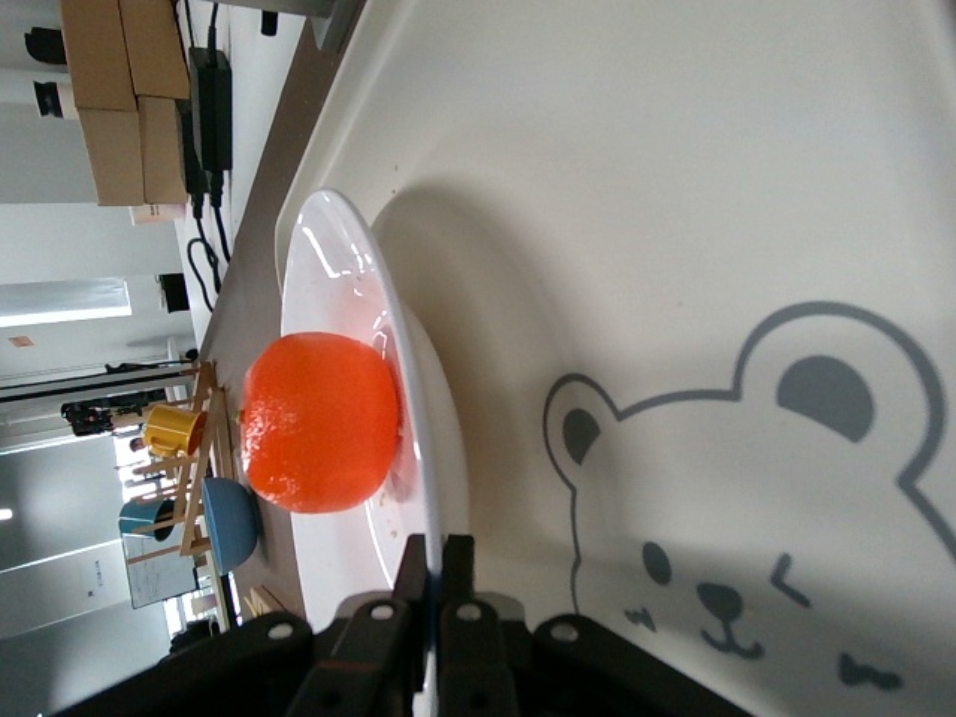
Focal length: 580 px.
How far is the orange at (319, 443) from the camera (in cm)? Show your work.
Actual size: about 6.4 cm
Edges: (319, 333), (319, 511)
Size in pixels = 511 - 333 = 178 px
Distance = focal length * actual size / size in pixels = 580 * 6.4 / 178 = 20.9 cm
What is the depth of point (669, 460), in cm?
13.7
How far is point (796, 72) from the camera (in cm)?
9.9
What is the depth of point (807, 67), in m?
0.10
